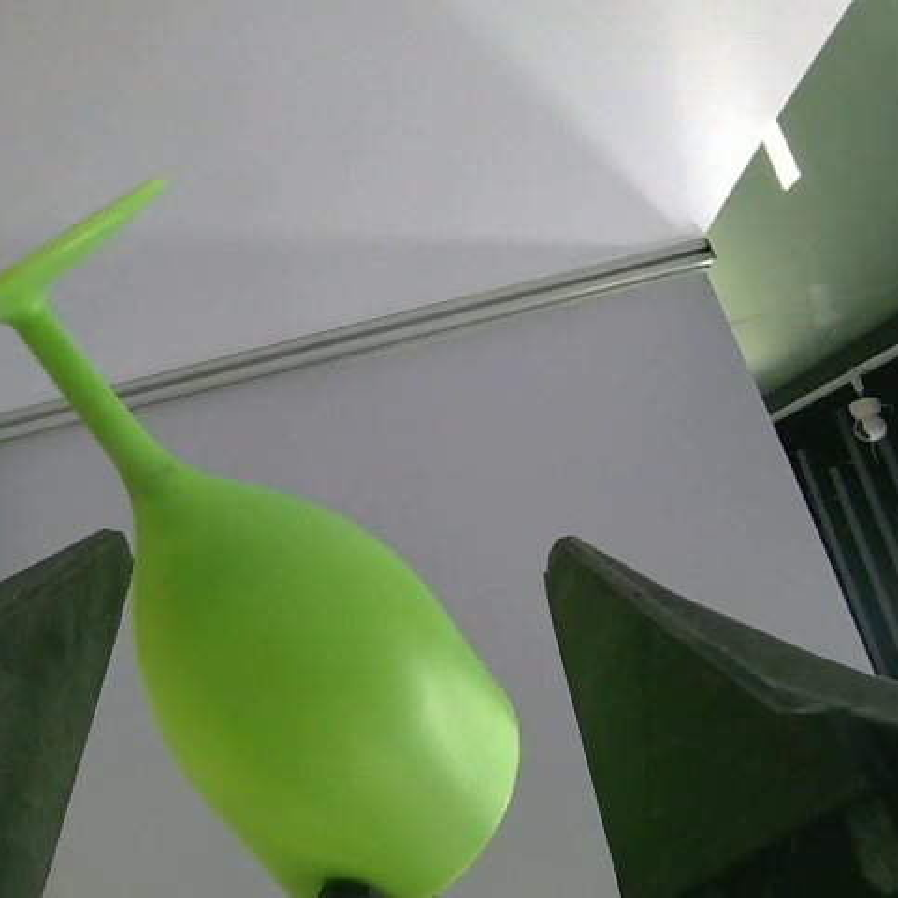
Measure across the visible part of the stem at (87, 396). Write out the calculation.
Actual size ≈ 4.4 cm
Endpoints: (21, 313), (152, 476)
Apparent size = √((152 - 21)² + (476 - 313)²) = 209 px
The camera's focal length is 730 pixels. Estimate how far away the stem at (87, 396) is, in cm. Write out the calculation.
Distance from the camera = focal length · actual size / apparent size = 730 · 4.4 / 209 = 15.4 cm
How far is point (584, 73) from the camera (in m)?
0.554
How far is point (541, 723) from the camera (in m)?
0.785
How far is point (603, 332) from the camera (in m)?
0.880
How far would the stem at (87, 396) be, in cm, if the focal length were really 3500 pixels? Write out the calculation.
Distance from the camera = focal length · actual size / apparent size = 3500 · 4.4 / 209 = 73.7 cm
